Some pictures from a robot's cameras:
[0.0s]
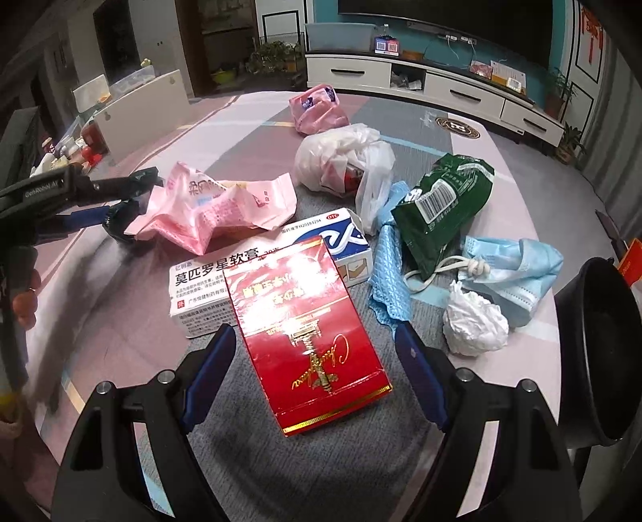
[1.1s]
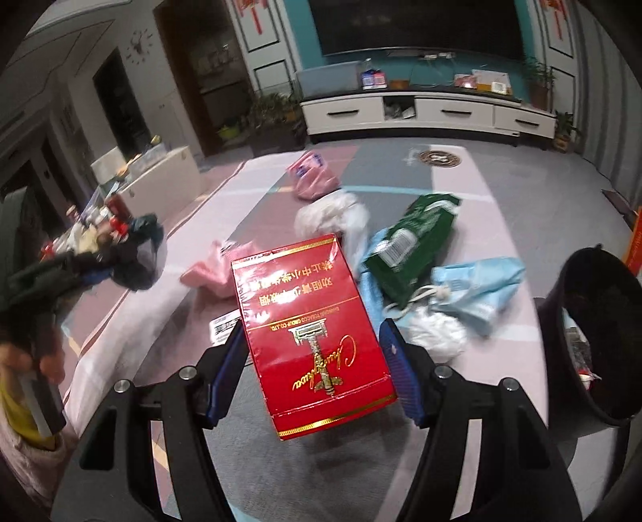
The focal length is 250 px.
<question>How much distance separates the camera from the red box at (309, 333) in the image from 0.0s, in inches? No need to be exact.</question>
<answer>Maybe 4 inches.</answer>
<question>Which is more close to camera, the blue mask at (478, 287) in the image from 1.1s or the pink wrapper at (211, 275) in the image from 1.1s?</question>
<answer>The blue mask sits closer.</answer>
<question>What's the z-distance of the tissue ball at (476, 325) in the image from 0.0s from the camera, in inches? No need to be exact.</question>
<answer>It's about 4 inches away.</answer>
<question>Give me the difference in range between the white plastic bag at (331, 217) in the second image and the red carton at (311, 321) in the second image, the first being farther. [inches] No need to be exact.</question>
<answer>My estimate is 5 inches.</answer>
